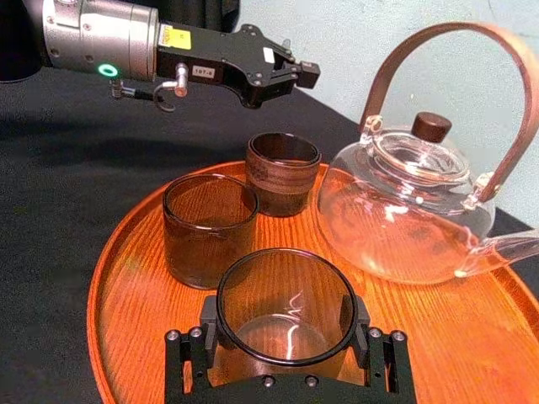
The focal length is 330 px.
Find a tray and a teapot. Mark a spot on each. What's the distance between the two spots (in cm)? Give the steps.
Tray: pixel (472, 328), depth ≈ 24.6 cm
Teapot: pixel (405, 210), depth ≈ 24.6 cm
Difference across the image ≈ 10.2 cm
Depth difference = 24.6 − 24.6 = 0.0 cm
Total distance = √(difference across the image² + depth difference²) = √(10.2² + 0.0²) = 10.2 cm
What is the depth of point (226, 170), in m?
0.374
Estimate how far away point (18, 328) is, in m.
0.203
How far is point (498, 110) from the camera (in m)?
0.405
